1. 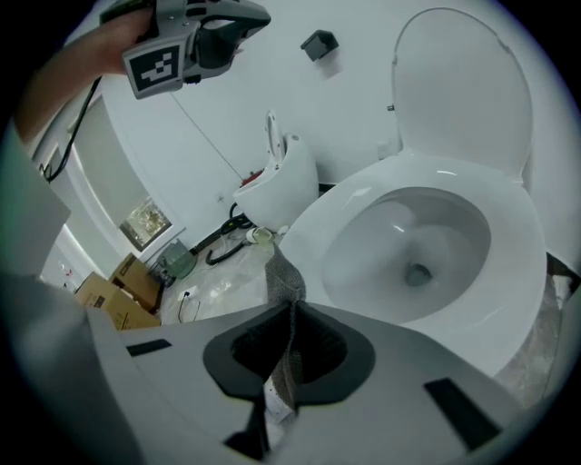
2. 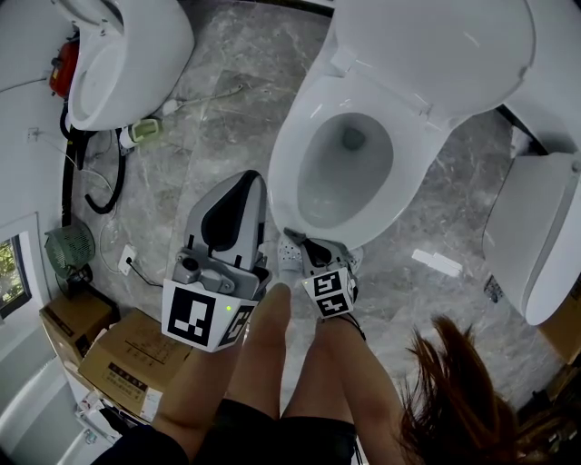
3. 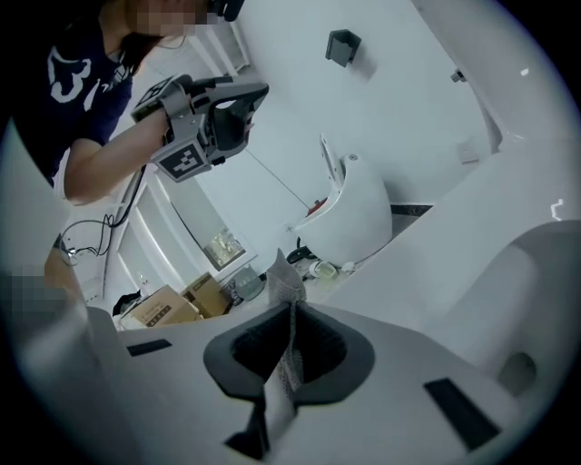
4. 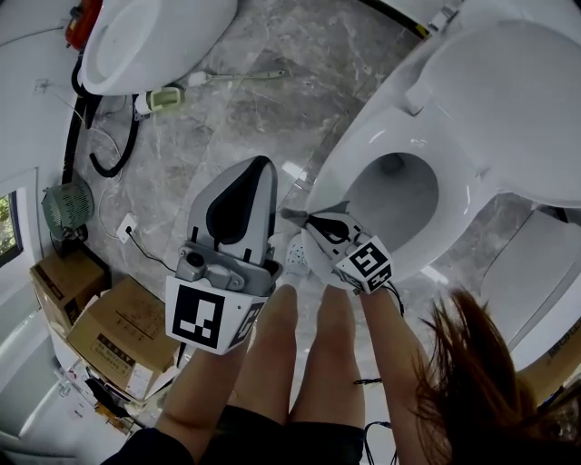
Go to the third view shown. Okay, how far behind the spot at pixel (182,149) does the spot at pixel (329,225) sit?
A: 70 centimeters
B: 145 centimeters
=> A
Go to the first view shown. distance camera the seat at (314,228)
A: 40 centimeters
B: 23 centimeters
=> B
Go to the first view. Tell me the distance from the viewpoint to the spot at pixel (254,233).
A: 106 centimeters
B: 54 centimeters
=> A
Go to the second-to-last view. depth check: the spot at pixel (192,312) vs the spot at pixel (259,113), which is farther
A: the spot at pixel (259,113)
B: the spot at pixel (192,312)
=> A
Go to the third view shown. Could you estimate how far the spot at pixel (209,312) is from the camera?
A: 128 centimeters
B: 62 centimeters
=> A
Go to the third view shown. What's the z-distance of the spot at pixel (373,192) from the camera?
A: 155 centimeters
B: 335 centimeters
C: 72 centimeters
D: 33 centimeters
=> C
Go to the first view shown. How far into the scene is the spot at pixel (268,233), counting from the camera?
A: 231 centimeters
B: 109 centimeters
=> B
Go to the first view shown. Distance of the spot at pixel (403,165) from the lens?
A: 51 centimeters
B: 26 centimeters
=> B
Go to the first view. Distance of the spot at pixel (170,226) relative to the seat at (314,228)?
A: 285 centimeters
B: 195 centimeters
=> B
